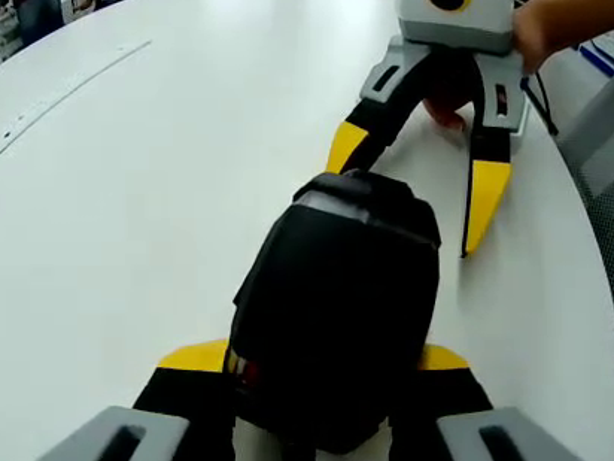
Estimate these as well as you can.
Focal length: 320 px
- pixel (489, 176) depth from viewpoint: 0.14 m.
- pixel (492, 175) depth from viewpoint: 0.14 m.
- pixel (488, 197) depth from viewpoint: 0.14 m.
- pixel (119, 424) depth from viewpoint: 0.05 m.
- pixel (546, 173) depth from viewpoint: 0.22 m.
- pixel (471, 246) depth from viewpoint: 0.13 m.
